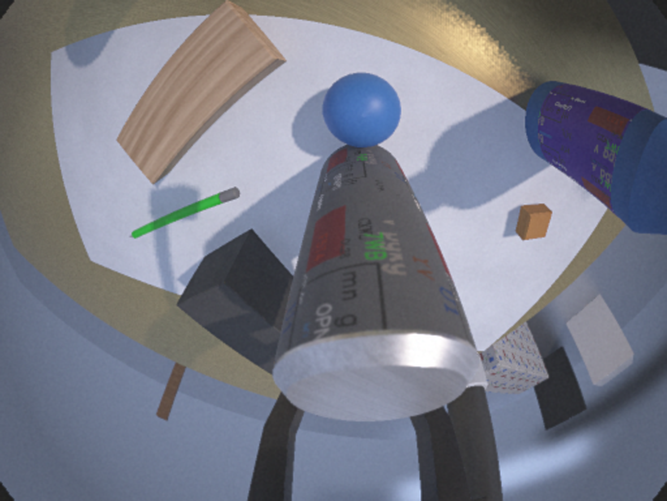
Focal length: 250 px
The real-world distance between the can at column 371, row 302 and the block at column 197, row 89 is approximately 13.6 cm.
Measured point to point, the ball at column 361, row 110 and the pen at column 188, row 212 are 14.7 cm apart.
The box at column 241, row 298 has a depth from the camera of 15.0 cm.
